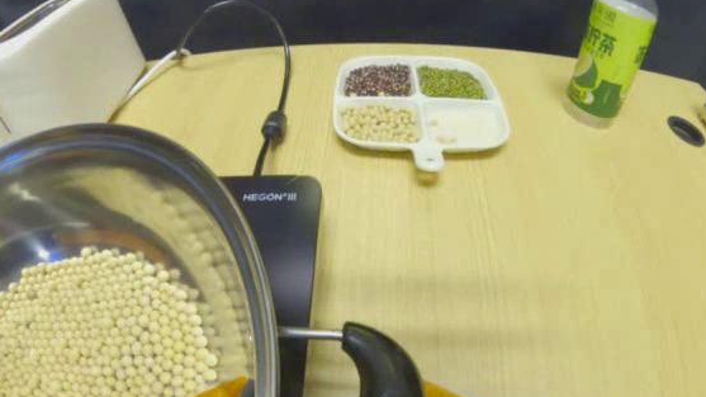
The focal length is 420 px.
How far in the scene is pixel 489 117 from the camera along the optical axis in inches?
14.07

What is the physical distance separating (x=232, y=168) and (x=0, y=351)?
0.248 metres

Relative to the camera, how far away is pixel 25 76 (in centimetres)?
26.0

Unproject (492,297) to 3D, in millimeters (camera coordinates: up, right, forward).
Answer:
(-73, 94, 251)

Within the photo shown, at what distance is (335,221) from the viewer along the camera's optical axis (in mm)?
298

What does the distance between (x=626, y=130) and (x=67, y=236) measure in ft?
1.715

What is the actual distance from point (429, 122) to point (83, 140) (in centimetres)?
27.4

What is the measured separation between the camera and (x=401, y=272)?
0.879ft

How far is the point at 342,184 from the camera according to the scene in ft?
1.057

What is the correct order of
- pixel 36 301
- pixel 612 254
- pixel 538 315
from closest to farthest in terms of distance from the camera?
1. pixel 36 301
2. pixel 538 315
3. pixel 612 254

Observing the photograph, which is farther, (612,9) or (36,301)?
(612,9)

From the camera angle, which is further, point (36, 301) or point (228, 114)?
point (228, 114)

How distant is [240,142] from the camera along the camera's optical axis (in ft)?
1.164

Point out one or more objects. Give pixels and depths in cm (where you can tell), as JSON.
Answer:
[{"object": "cooktop", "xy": [285, 250], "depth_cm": 21.6}, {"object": "pot", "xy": [12, 206], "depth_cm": 18.8}, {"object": "green bottle", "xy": [605, 38], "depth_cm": 29.4}, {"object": "black cable", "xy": [275, 126]}, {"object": "round wooden table", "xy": [620, 294], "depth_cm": 24.3}]

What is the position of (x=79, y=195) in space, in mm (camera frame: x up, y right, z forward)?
(5, -159, 198)

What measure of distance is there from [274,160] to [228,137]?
58mm

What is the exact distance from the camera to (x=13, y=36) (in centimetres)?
31.1

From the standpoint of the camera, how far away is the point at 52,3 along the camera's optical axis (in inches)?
13.81
